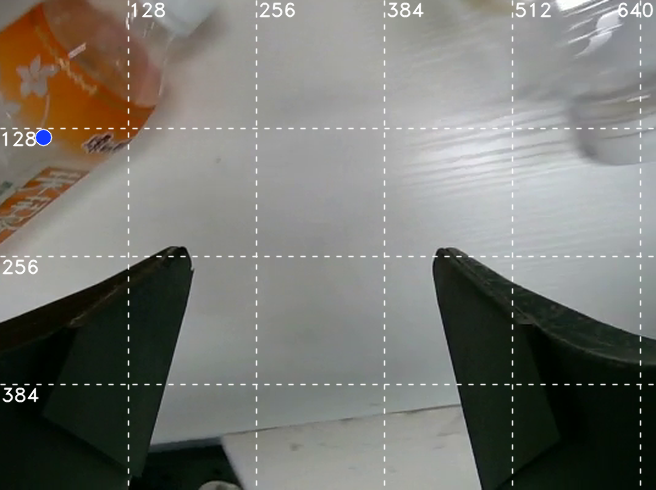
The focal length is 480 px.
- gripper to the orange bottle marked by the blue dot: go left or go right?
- My answer: left.
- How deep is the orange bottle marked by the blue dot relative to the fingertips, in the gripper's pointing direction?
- That'd be 4.6 cm.
